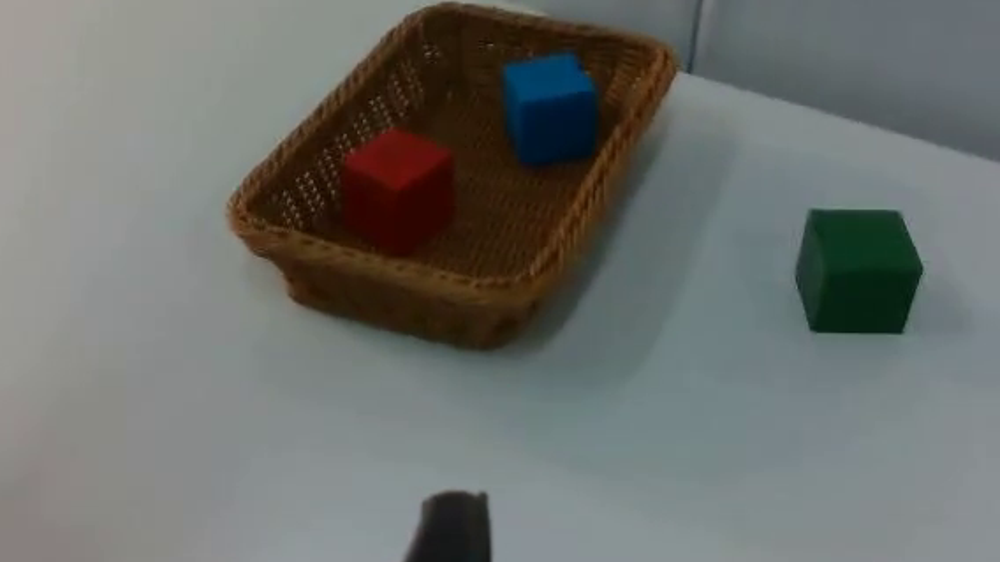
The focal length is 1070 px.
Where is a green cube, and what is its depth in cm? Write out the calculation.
Location: (858, 270)
Edge pixels: (796, 272), (921, 272)
Span in the image = 921 - 796 = 125 px
True span ≈ 6.9 cm
Depth = focal length * true span / span in the image = 1070 * 6.9 / 125 = 59.1 cm
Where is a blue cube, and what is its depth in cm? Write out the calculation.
Location: (551, 108)
Edge pixels: (542, 57), (561, 162)
Span in the image = sqrt((561 - 542)^2 + (162 - 57)^2) = 107 px
True span ≈ 7.0 cm
Depth = focal length * true span / span in the image = 1070 * 7.0 / 107 = 70.0 cm
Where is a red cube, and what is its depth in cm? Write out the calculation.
Location: (398, 189)
Edge pixels: (342, 192), (453, 192)
Span in the image = 453 - 342 = 111 px
True span ≈ 6.6 cm
Depth = focal length * true span / span in the image = 1070 * 6.6 / 111 = 63.6 cm
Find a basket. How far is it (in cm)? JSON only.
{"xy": [404, 302], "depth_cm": 57.2}
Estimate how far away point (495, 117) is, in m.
0.754
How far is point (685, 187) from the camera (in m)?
0.701
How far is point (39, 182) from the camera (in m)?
0.731
